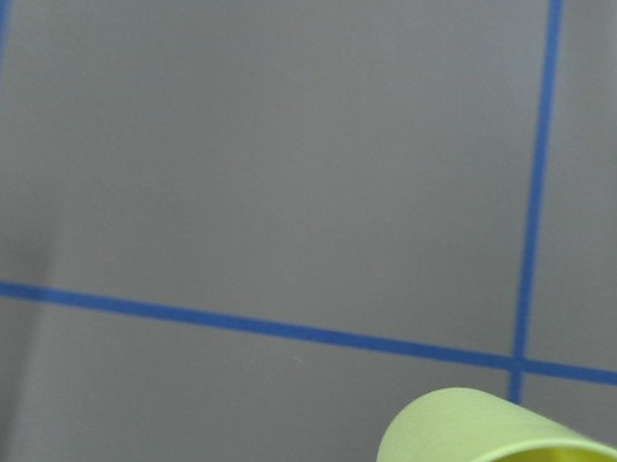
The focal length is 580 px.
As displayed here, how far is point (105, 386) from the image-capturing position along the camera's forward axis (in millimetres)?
409

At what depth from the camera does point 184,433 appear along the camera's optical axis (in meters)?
0.41

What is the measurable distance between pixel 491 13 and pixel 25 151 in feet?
1.16

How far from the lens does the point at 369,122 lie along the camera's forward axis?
0.43 m

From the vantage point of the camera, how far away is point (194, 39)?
16.93 inches

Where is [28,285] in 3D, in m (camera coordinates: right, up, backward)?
(-0.194, -0.038, -0.414)

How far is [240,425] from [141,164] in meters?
0.20

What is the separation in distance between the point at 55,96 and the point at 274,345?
0.23 m

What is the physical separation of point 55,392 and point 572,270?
0.38 meters

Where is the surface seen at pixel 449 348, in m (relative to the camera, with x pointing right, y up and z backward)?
(0.102, -0.086, -0.415)

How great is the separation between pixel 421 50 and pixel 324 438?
0.29 metres

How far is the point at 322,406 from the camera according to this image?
0.41m

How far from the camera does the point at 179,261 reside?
0.42 meters

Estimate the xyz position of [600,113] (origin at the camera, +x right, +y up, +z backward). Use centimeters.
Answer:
(22.1, 9.0, -43.0)

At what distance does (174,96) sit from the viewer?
0.43m

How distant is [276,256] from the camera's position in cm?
41.9

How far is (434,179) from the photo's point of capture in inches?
16.71

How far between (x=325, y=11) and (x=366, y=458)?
32.6 cm
